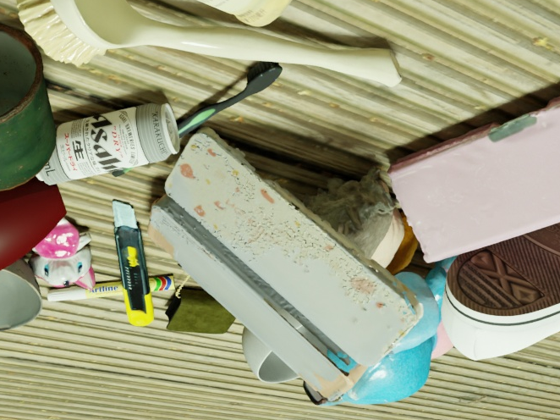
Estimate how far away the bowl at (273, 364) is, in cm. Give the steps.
Edges: (249, 367), (348, 357)
Actual size ≈ 10.6 cm
Size in the image = sqrt((348 - 249)^2 + (367 - 357)^2) = 100 px
Focal length ≈ 780 px
Depth = focal length * actual size / size in the image = 780 * 10.6 / 100 = 82.7 cm
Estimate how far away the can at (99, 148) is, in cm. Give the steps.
Edges: (36, 175), (180, 144)
Actual size ≈ 11.0 cm
Size in the image = sqrt((180 - 36)^2 + (175 - 144)^2) = 147 px
Depth = focal length * actual size / size in the image = 780 * 11.0 / 147 = 58.4 cm
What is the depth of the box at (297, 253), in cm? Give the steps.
Edges: (172, 169), (384, 357)
Actual size ≈ 22.6 cm
Size in the image = sqrt((384 - 172)^2 + (357 - 169)^2) = 283 px
Depth = focal length * actual size / size in the image = 780 * 22.6 / 283 = 62.3 cm
